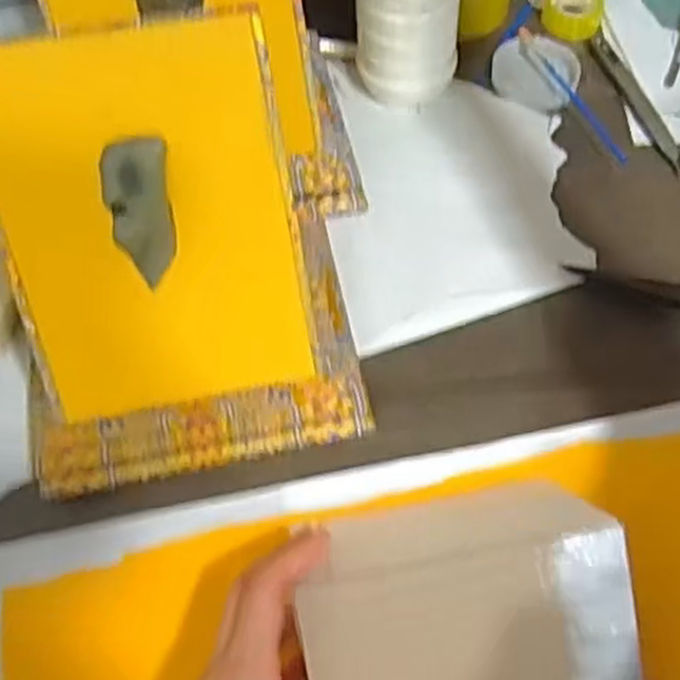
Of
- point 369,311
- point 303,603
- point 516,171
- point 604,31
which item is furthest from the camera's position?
point 604,31

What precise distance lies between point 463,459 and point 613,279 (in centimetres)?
17.1

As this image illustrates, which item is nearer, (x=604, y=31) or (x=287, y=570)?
(x=287, y=570)

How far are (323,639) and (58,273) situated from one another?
0.762 feet

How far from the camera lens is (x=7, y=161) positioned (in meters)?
0.42

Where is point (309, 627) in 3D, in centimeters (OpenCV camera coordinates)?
(-1.3, 12.9, 36.7)

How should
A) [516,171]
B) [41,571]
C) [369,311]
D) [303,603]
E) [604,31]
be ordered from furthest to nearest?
[604,31], [516,171], [369,311], [41,571], [303,603]

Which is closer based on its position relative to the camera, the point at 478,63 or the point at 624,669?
the point at 624,669

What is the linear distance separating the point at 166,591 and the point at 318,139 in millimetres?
315

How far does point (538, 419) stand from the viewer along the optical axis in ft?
1.70

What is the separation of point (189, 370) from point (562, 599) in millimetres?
239

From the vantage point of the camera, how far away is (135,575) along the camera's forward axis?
0.47 metres

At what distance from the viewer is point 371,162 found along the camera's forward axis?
624 millimetres

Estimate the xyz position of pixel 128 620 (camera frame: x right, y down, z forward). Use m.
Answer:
(-0.116, 0.155, 0.458)

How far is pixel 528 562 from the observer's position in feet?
1.24

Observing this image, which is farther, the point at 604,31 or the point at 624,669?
the point at 604,31

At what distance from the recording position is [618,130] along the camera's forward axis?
637 millimetres

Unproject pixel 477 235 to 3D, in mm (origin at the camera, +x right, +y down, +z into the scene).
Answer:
(99, -74, 581)

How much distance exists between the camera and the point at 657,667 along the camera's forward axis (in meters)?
0.43

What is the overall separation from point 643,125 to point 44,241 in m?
0.45

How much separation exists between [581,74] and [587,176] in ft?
0.36

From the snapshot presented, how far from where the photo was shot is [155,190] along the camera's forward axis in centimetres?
43.2

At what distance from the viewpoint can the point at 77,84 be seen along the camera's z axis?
0.41 meters
